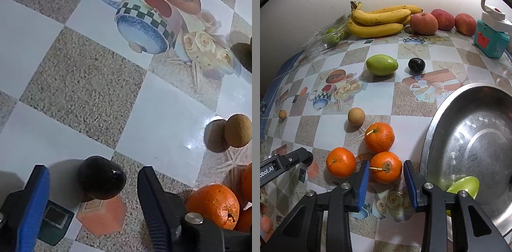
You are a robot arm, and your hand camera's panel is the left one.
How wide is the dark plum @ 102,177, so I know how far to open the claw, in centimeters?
2.8 centimeters
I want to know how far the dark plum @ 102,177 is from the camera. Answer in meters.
0.127 meters
